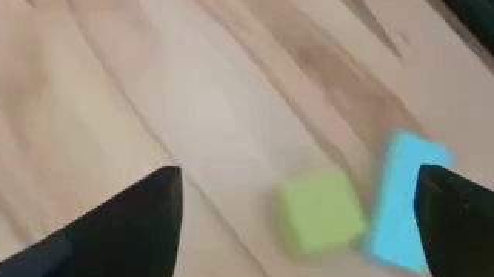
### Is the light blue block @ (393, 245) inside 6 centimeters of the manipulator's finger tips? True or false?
false

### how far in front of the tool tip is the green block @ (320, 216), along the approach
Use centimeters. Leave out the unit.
9.4

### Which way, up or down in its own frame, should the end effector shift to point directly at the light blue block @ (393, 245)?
down

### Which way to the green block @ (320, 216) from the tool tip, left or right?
right

